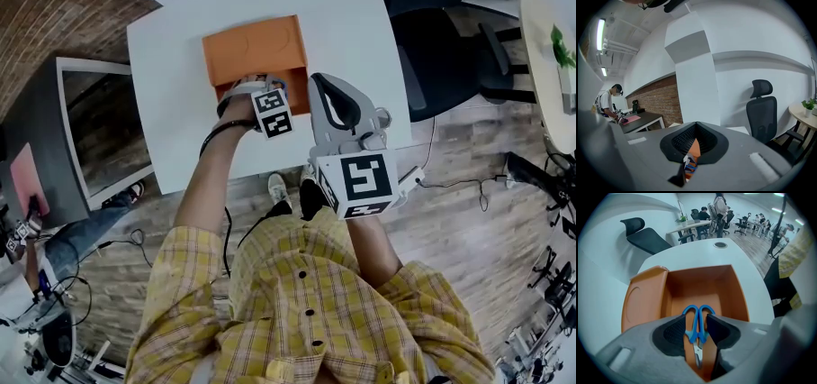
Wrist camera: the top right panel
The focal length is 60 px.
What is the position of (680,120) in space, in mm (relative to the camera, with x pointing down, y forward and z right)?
(451, 903, -291)

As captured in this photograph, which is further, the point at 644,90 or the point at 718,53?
the point at 644,90

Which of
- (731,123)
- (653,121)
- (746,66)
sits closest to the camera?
(746,66)

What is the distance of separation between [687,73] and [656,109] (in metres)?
1.147

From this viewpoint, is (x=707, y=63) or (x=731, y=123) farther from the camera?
(x=731, y=123)

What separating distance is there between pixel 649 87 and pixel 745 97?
5.819 ft

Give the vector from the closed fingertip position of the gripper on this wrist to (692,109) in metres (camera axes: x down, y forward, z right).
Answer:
(0.099, 0.471, -0.040)

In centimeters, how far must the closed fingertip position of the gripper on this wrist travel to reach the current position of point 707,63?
51.0

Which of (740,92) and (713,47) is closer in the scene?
(713,47)

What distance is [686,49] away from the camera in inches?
17.40

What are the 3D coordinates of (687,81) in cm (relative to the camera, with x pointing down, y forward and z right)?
(-12.9, 55.8, -9.9)

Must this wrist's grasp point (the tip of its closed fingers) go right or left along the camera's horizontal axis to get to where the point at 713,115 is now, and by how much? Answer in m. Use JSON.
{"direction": "right", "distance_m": 0.168}

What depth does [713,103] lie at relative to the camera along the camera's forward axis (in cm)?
50.0

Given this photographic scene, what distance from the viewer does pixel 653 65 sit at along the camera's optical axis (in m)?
0.786

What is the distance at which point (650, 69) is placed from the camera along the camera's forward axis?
81.0cm

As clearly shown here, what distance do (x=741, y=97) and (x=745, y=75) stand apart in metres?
0.273

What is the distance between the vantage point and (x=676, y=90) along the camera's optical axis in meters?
0.843

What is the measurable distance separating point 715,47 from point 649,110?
6.284 ft

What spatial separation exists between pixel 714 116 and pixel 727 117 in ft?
0.893

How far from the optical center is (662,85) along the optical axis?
0.933 m

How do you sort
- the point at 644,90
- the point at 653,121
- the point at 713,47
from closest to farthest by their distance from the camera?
1. the point at 713,47
2. the point at 653,121
3. the point at 644,90

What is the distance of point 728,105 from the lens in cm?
62.8

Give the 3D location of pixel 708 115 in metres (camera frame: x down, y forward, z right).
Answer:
(0.205, 0.530, 0.106)

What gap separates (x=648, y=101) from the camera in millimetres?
1169

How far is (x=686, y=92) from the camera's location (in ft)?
1.898

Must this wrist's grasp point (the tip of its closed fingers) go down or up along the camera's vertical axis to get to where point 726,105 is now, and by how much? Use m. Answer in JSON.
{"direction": "down", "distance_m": 0.073}

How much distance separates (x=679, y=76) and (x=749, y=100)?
2.812 ft
